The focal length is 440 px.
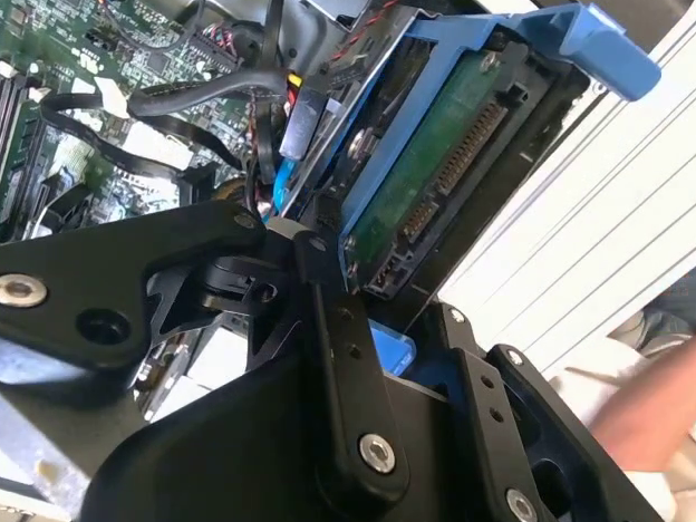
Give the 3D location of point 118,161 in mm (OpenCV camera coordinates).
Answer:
(-82, -36, 156)

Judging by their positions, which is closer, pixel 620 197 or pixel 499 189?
pixel 499 189

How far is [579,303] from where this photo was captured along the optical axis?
427 mm

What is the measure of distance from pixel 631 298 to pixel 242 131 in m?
0.391

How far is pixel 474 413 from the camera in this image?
84mm

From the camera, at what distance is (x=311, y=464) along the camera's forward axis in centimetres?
6.6

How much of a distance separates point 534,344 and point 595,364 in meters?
0.255

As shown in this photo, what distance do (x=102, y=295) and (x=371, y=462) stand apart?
4.8cm

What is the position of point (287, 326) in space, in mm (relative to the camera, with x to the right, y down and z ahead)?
(-14, 15, 100)

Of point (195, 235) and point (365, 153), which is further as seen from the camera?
point (365, 153)

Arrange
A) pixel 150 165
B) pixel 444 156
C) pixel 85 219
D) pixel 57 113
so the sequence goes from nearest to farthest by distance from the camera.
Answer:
pixel 444 156 < pixel 150 165 < pixel 57 113 < pixel 85 219

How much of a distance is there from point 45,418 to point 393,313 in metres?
0.084

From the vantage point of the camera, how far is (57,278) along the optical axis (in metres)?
0.067

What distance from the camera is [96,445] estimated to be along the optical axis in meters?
0.060

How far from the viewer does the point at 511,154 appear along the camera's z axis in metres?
0.102

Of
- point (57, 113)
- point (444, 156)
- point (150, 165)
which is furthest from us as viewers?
point (57, 113)

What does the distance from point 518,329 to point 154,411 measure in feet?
1.113

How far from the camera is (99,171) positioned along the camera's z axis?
32.9 centimetres

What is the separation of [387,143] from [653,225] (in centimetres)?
35.1

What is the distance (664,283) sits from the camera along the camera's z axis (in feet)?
1.364

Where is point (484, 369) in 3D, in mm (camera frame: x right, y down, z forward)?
(31, 24, 98)

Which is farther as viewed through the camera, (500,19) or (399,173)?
(399,173)

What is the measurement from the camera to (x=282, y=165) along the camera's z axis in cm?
24.0
